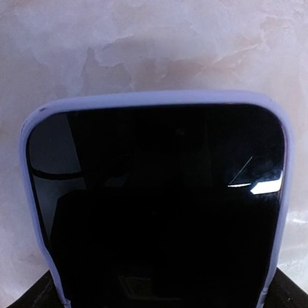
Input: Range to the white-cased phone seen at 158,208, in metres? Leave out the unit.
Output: 0.06
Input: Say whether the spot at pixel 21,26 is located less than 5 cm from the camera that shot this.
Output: No.
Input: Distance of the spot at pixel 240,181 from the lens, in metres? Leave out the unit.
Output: 0.06
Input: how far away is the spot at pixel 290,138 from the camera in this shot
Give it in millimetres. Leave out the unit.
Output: 97
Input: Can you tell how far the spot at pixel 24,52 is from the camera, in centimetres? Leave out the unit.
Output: 10
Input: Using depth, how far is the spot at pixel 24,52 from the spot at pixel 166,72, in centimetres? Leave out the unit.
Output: 7
